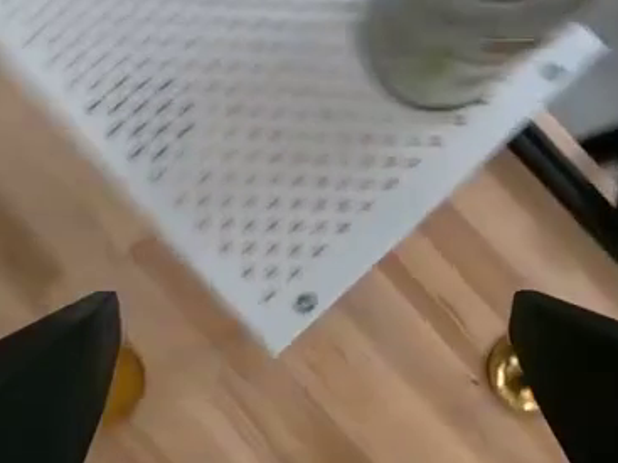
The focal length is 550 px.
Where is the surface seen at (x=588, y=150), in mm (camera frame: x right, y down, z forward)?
(226, -66, 455)

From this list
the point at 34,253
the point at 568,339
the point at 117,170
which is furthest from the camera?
the point at 34,253

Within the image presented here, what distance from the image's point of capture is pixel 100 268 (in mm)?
413

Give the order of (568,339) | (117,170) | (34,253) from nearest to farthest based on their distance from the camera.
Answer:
(568,339) → (117,170) → (34,253)

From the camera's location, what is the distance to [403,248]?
1.426ft

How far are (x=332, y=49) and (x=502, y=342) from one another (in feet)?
0.900

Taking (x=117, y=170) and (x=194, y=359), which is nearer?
(x=117, y=170)

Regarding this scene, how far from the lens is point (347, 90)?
0.917 ft

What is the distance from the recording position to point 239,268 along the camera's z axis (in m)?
0.266

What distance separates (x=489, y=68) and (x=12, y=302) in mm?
370

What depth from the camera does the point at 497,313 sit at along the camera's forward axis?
1.438ft

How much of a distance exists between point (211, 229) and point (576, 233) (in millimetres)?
317

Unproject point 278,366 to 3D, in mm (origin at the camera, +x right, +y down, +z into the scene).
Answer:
(-24, 103, 422)

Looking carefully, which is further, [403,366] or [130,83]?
[403,366]

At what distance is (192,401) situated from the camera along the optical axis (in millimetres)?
415

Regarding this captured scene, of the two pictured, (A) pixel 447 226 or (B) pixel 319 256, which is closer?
(B) pixel 319 256

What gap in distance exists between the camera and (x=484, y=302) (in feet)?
1.436

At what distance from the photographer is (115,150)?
0.856 feet

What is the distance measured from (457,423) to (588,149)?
0.804 ft

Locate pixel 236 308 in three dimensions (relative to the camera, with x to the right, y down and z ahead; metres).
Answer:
(-0.036, 0.038, 0.266)

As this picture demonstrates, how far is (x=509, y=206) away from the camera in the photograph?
0.444m

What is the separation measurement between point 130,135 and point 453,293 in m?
0.282

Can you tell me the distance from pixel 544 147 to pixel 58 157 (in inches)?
15.11
